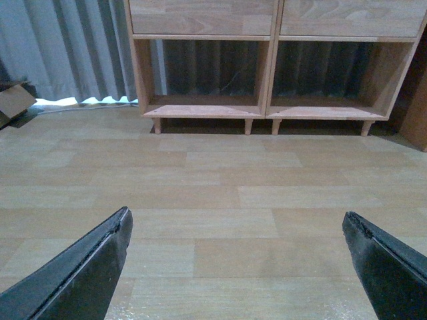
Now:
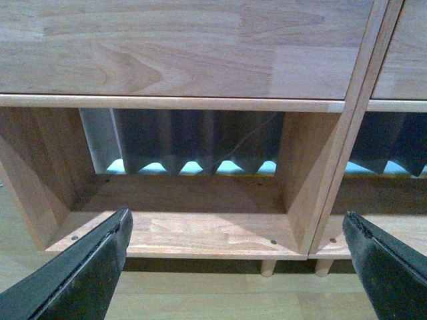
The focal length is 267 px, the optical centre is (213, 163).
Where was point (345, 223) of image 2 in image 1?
on the gripper
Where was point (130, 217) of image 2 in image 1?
on the gripper
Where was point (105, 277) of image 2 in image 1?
on the gripper
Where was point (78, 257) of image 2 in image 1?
on the gripper
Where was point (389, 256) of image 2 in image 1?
on the gripper
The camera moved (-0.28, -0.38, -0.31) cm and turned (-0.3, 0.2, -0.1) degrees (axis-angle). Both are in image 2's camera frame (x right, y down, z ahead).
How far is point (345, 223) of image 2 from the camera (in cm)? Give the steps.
Match in image 1: it moves with the camera, so can't triangulate
Depth: about 10.3 cm
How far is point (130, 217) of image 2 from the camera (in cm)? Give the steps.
Match in image 1: it moves with the camera, so can't triangulate
Depth: about 10.2 cm
